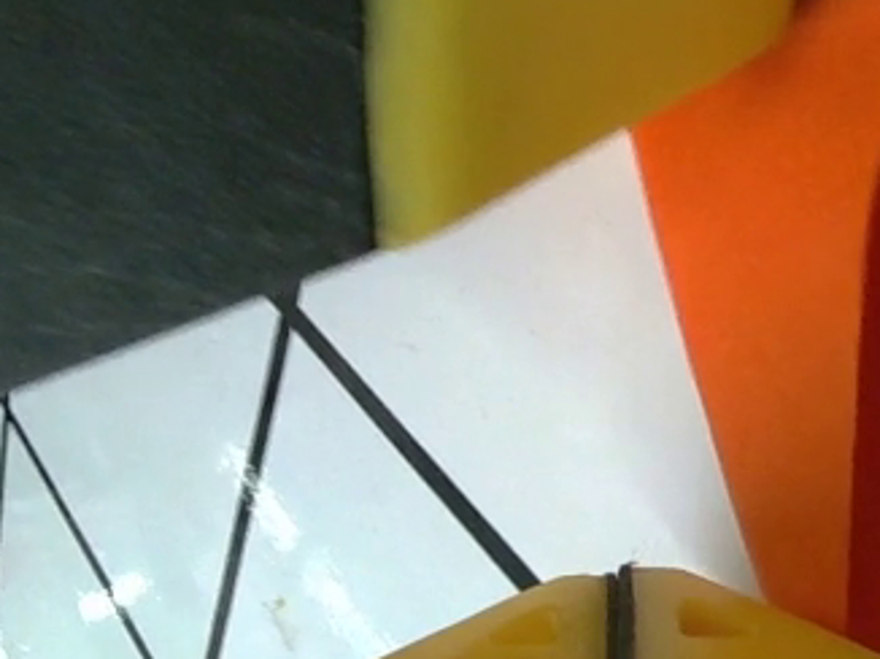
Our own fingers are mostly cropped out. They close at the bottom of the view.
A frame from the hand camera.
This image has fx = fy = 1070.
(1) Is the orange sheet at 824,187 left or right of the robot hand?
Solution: right
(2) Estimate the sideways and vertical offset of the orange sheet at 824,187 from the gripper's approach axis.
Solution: right: 1.6 cm, up: 3.8 cm
